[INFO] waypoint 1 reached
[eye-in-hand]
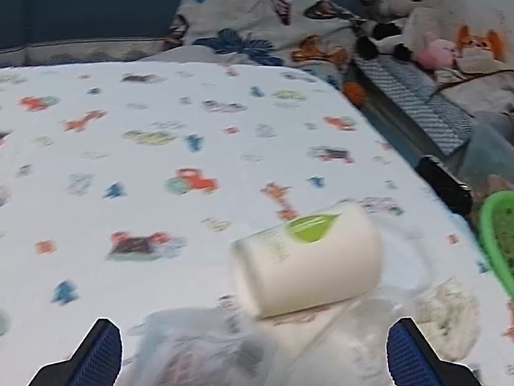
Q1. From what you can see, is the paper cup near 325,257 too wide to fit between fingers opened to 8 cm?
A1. no

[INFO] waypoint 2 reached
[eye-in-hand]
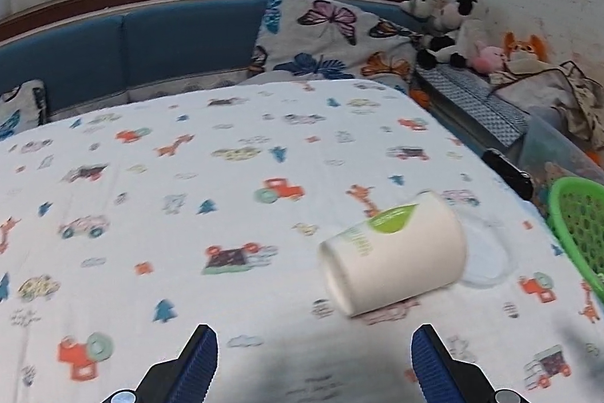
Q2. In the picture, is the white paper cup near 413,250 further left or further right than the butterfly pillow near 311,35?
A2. right

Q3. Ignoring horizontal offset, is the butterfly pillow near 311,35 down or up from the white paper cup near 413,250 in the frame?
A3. up

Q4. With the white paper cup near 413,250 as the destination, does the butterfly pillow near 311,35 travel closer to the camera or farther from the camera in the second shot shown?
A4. closer

